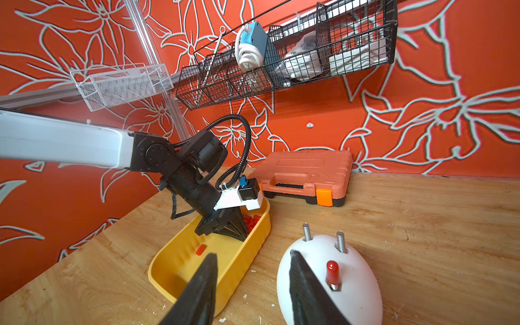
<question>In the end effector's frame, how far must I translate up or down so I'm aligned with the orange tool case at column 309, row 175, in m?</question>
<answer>down: 0.157m</answer>
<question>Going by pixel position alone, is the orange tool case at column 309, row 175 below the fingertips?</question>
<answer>no</answer>
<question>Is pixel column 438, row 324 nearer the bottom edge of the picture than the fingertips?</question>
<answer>yes</answer>
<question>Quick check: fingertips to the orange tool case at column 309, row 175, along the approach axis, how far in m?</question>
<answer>around 0.340m</answer>
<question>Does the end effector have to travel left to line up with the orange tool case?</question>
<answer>no</answer>
